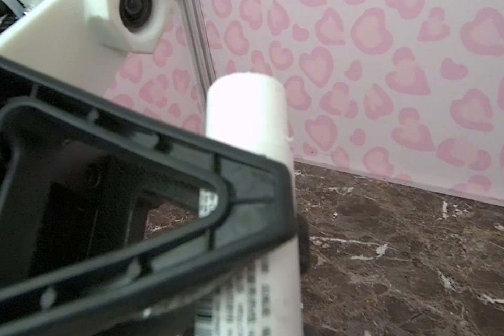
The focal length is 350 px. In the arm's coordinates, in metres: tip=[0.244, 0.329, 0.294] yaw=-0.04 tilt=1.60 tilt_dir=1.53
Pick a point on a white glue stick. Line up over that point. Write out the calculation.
White glue stick: pixel (249, 323)
Spot straight below the gripper: (241, 321)
Error right in the picture ≈ 0.006 m
Error up in the picture ≈ -0.017 m
Picture right, in the arm's axes = (cos(yaw), sin(yaw)) = (cos(-0.04), sin(-0.04)) = (0.999, -0.040)
Picture up, in the arm's axes = (-sin(yaw), cos(yaw)) = (0.040, 0.999)
Move = error right * picture right + error up * picture up = 0.006 * (0.999, -0.040) + (-0.017) * (0.040, 0.999) = (0.005, -0.017) m
Goal = tip + move = (0.244, 0.329) + (0.005, -0.017) = (0.249, 0.312) m
Distance to move = sqrt(0.005^2 + (-0.017)^2) = 0.018 m
Lined up to begin with (within 0.02 m)? 0.018 < 0.02, so yes
